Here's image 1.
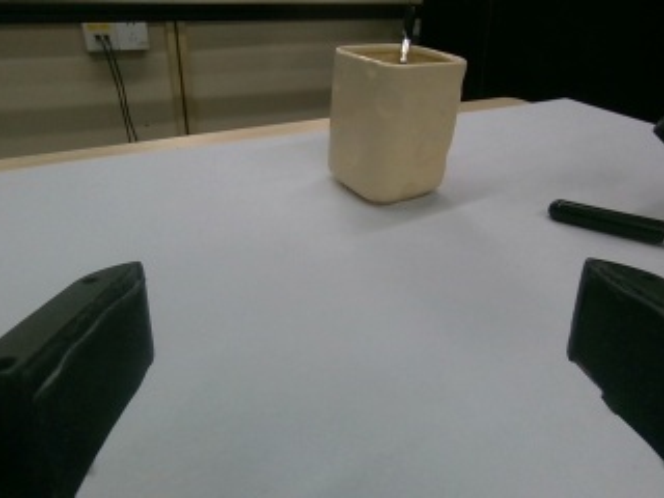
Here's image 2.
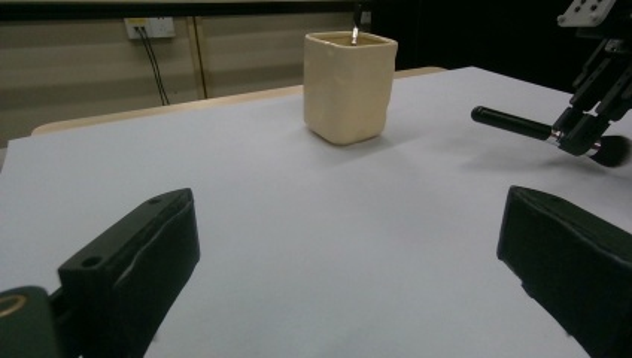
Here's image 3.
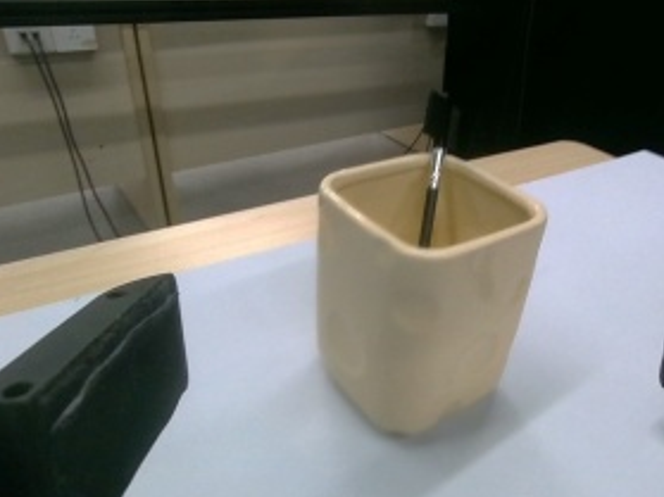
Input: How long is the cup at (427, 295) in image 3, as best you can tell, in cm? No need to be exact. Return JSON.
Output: {"result_cm": 14}
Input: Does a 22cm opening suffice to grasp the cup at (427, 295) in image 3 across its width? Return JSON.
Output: {"result": true}
